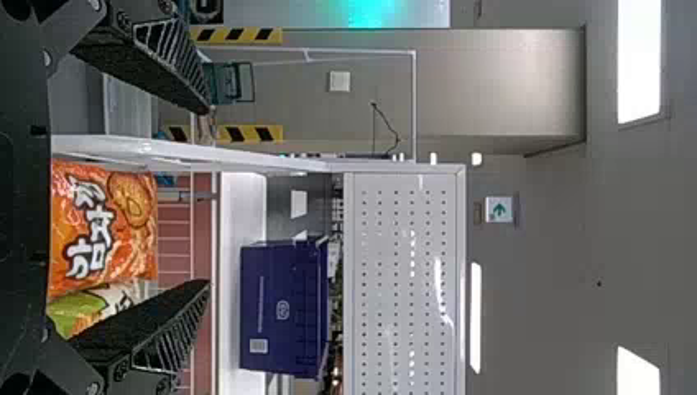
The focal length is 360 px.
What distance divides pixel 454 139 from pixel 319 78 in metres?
0.957

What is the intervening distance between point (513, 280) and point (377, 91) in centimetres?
214.6

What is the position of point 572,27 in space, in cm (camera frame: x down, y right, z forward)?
(-116.2, 154.2, 242.4)

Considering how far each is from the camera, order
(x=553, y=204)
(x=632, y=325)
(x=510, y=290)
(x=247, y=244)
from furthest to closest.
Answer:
(x=510, y=290) → (x=553, y=204) → (x=632, y=325) → (x=247, y=244)

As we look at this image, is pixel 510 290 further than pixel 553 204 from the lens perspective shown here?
Yes

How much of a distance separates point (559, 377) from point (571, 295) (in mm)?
621

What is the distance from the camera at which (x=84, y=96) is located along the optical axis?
1.736m

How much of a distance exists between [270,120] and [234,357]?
1.424 metres

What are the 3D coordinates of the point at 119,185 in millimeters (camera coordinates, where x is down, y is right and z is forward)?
(-14, -284, 437)

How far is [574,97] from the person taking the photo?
2172 millimetres

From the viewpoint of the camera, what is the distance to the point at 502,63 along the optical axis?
2.191 m

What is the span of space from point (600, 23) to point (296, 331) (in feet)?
7.692

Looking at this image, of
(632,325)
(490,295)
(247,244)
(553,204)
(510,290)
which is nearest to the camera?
(247,244)

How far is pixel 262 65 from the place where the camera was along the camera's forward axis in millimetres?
2259

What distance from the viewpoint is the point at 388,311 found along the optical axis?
22.17 inches

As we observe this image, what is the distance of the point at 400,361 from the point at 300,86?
1.985 m

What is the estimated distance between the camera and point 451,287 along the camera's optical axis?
564mm

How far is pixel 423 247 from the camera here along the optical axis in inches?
22.11

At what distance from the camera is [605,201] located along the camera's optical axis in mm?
2007

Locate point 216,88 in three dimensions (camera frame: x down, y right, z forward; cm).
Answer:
(-55.4, -68.0, 182.1)

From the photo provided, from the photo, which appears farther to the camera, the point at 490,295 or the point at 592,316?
the point at 490,295

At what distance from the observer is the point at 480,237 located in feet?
13.174

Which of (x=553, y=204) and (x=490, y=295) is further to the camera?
(x=490, y=295)
